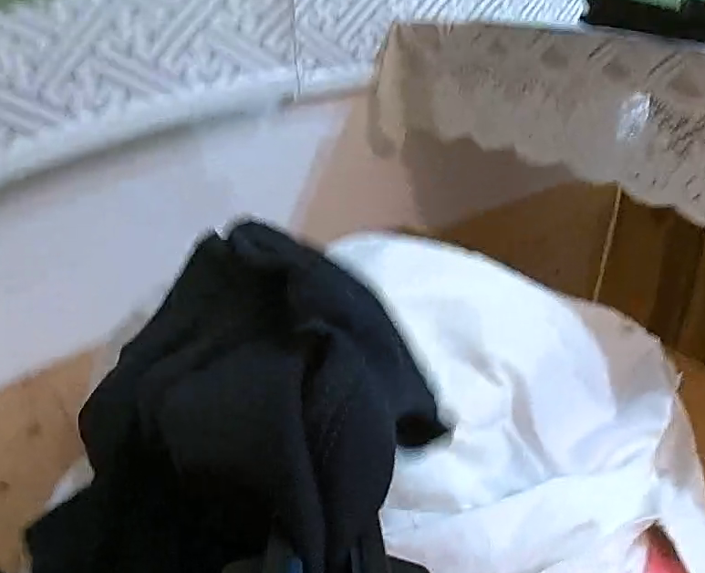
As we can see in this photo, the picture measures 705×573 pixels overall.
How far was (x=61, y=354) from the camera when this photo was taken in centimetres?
62.1

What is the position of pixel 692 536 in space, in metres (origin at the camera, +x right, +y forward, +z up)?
(0.232, 0.299, -0.156)

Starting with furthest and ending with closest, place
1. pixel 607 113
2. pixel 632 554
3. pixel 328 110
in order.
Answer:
pixel 328 110, pixel 607 113, pixel 632 554

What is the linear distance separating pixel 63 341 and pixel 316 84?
0.453 metres

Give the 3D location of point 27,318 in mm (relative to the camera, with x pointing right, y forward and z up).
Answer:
(-376, 578, -27)

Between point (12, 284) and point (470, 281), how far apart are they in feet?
1.655

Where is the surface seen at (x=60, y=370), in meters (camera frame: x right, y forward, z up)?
(-0.336, 0.583, -0.089)

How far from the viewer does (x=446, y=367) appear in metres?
0.282

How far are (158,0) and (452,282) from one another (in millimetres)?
441

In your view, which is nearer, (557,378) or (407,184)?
(557,378)

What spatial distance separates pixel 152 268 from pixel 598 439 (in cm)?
55.3

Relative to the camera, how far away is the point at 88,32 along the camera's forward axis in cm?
47.3

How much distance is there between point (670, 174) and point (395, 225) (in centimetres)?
51.8

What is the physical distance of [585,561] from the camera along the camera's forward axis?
0.241 m

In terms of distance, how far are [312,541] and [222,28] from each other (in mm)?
606

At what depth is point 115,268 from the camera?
25.21 inches

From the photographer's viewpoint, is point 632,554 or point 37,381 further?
point 37,381

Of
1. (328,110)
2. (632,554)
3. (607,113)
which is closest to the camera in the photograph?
(632,554)

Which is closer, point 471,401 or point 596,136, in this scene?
point 471,401

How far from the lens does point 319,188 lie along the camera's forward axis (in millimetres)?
815

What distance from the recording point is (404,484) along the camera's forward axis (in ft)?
0.751

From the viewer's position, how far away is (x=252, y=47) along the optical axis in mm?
616

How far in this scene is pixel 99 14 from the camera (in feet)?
1.559
